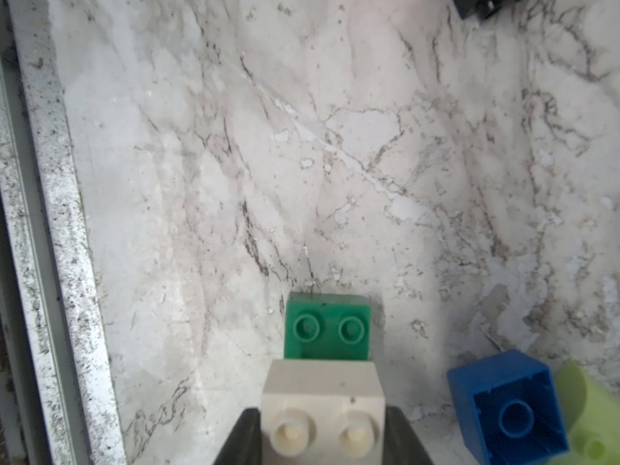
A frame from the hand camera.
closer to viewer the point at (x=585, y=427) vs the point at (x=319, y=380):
The point at (x=319, y=380).
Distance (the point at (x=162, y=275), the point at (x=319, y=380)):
85 mm.
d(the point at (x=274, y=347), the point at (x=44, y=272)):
117 mm.
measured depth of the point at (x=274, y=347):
137 mm.
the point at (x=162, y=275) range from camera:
136 mm.
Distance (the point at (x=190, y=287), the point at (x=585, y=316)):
173 mm.
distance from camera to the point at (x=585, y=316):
140 mm.
